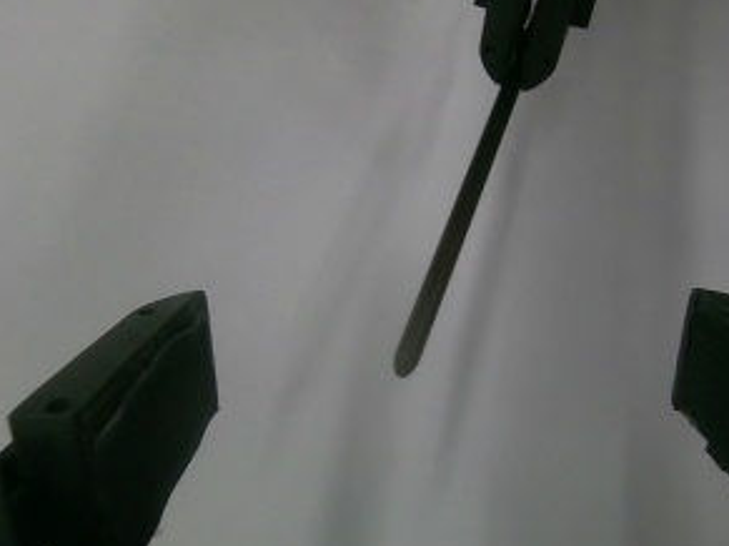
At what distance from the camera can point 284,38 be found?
22.9 centimetres

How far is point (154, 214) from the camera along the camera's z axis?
204mm

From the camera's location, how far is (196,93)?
22.1 centimetres

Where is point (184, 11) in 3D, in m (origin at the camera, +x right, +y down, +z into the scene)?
(-0.077, -0.111, 0.236)

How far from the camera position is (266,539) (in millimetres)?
166

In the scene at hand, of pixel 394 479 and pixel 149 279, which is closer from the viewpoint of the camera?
pixel 394 479

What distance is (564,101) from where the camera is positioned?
0.21 metres

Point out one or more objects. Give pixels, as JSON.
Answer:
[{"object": "thin dark metal rod", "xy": [457, 226]}]

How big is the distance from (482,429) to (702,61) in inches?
6.93

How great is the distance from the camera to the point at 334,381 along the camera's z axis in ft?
0.59

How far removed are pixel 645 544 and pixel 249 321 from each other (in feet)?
0.47

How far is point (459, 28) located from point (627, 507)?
0.19 meters

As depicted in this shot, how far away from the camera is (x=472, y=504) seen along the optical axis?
0.546 ft

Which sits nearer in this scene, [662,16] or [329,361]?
[329,361]

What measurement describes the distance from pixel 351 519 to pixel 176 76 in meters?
0.18

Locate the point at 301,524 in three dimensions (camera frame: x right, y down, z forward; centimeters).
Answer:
(-1.9, 7.8, 16.7)

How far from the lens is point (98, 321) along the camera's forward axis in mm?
191

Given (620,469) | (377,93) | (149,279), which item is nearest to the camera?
(620,469)
